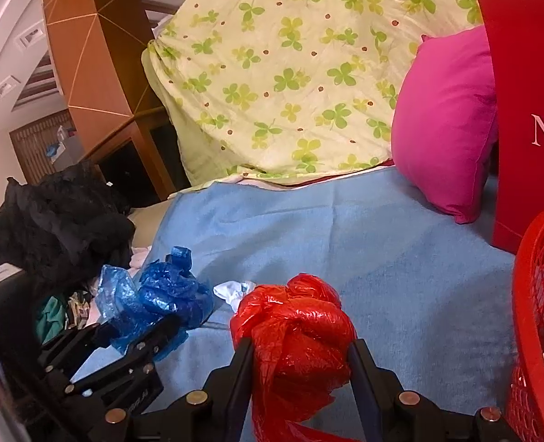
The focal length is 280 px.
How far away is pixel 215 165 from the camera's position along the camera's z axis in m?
1.220

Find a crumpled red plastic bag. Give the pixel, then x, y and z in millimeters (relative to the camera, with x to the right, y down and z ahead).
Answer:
(299, 336), at (11, 46, 103)

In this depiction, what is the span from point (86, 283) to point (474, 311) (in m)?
0.968

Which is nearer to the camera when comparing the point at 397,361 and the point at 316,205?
the point at 397,361

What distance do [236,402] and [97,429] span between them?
0.145 feet

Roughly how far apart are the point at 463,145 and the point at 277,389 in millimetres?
437

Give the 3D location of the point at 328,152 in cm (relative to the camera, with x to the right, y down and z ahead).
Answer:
(18.2, -23.3, 90.1)

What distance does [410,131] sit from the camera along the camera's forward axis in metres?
0.494

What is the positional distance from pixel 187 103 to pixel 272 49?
0.399 m

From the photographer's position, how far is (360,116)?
2.945 ft

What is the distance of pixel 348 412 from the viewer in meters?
0.199

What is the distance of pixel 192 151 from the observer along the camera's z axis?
4.023 ft

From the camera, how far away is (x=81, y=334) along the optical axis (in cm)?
17.0

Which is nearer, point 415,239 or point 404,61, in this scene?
point 415,239

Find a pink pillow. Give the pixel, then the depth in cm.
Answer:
[445, 131], 37.7 cm

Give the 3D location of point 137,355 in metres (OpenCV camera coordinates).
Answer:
(-0.089, 0.081, 0.148)

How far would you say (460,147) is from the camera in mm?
357

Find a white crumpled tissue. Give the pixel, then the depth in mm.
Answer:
(233, 291), 400 mm

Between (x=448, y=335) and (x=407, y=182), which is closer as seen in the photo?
(x=448, y=335)

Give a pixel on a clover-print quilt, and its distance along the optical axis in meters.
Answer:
[295, 63], 0.960 meters

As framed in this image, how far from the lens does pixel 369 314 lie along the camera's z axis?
29.7 cm
